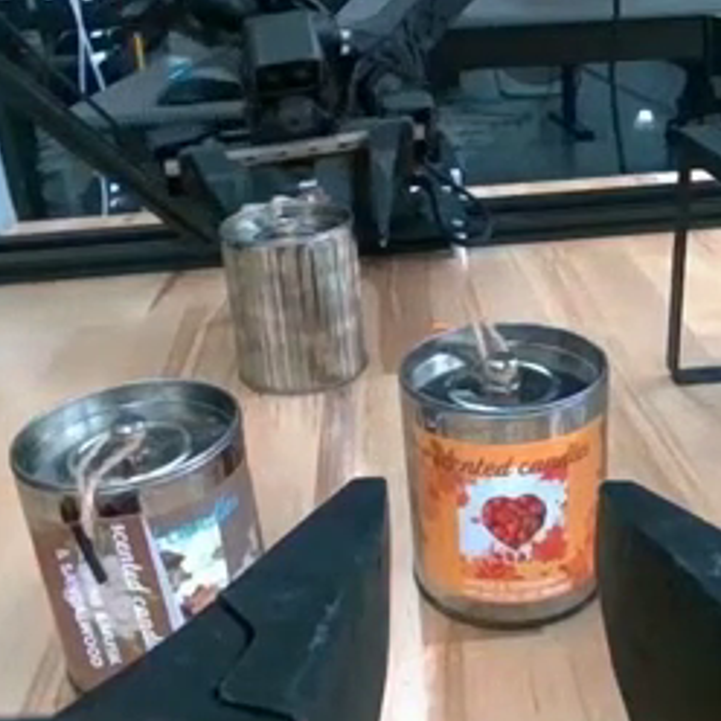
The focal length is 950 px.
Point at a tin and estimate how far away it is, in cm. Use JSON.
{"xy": [141, 559], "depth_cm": 29.0}
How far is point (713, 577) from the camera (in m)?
0.078
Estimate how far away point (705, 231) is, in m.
0.790
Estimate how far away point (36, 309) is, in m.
0.722
